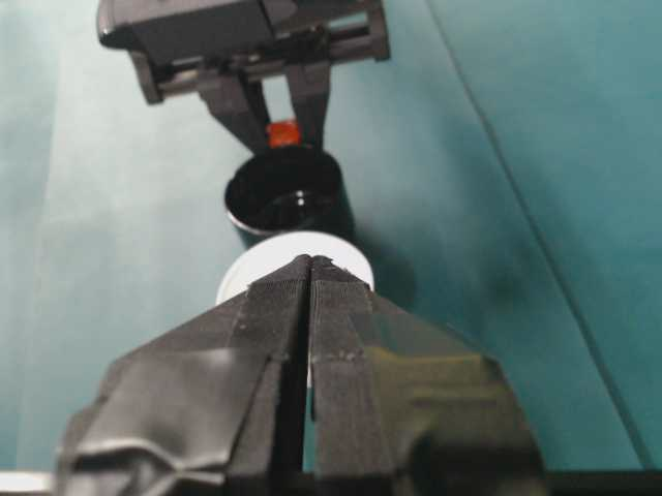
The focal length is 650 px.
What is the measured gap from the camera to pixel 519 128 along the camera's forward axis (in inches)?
18.43

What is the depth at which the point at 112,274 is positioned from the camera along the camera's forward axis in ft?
1.456

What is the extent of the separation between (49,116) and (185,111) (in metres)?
0.128

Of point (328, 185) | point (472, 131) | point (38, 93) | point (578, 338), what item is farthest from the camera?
point (38, 93)

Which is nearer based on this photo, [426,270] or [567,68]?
[426,270]

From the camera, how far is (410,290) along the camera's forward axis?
401 millimetres

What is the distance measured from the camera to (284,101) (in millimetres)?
524

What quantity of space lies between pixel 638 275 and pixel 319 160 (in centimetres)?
20.5

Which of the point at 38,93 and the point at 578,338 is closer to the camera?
the point at 578,338

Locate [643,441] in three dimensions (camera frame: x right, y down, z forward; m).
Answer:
(0.153, 0.084, 0.328)

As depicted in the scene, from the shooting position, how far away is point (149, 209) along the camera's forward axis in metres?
0.475

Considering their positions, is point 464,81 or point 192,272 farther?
point 464,81

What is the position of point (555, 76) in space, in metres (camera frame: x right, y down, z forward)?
(0.163, -0.155, 0.495)

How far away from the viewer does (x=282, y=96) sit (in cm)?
52.8

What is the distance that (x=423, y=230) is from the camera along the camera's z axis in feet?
1.400

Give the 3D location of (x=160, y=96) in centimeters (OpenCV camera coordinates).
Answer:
(-10.4, -10.3, 36.5)

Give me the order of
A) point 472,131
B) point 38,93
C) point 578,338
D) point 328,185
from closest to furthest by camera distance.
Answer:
point 578,338 < point 328,185 < point 472,131 < point 38,93

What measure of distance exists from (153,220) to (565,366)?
297 millimetres

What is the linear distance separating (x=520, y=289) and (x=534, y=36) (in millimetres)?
252

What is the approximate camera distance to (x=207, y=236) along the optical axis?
45.2 cm

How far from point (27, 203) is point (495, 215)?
35.3 centimetres

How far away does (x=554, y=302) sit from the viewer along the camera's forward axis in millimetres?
382

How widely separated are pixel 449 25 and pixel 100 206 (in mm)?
324
